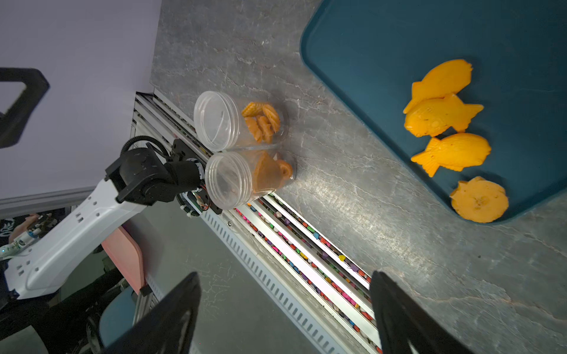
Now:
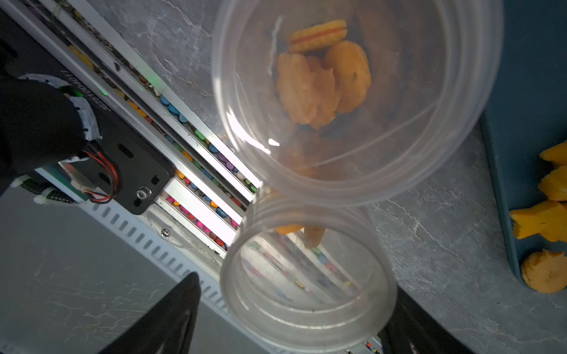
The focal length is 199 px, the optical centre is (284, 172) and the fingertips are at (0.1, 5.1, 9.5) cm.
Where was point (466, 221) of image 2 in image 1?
[388, 175]
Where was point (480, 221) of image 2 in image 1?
[399, 172]
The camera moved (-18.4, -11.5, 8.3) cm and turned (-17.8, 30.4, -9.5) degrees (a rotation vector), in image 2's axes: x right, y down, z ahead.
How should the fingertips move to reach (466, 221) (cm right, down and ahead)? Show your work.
In image 1: (388, 175)
Lens distortion: small
Corrected for the turn = (388, 175) rotated by (17.8, -30.4, 9.5) degrees = (279, 121)
Shift in x = 279 - 466 = -187 px
Pixels from centre = 279 - 284 = -5 px
Depth = (focal length · move right - pixels from centre · move ahead) / shift = (199 · (-18.4) - (-5) · 8.3) / (-187) = (-3661.6 - (-41.5)) / (-187) = -3620.1 / (-187) = 19.4 cm
Right of the camera ≈ 17.7 cm
Down from the camera ≈ 4.5 cm
Offset = (right, down, depth) - fingertips = (17.7, 4.5, 19.4) - (0.1, 5.1, 9.5) = (17.6, -0.6, 9.9) cm
Would closing now pinch that exact spot? no
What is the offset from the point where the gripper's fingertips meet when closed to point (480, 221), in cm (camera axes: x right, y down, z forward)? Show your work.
In image 1: (399, 172)
Lens distortion: small
Corrected for the turn = (399, 172) rotated by (17.8, -30.4, 9.5) degrees = (288, 121)
Shift in x = 288 - 480 = -192 px
Pixels from centre = 288 - 284 = 4 px
Depth = (focal length · move right - pixels from centre · move ahead) / shift = (199 · (-18.4) - 4 · 8.3) / (-192) = (-3661.6 - 33.2) / (-192) = -3694.8 / (-192) = 19.2 cm
Right of the camera ≈ 18.9 cm
Down from the camera ≈ 4.4 cm
Offset = (right, down, depth) - fingertips = (18.9, 4.4, 19.2) - (0.1, 5.1, 9.5) = (18.8, -0.7, 9.7) cm
Would closing now pinch that exact spot? no
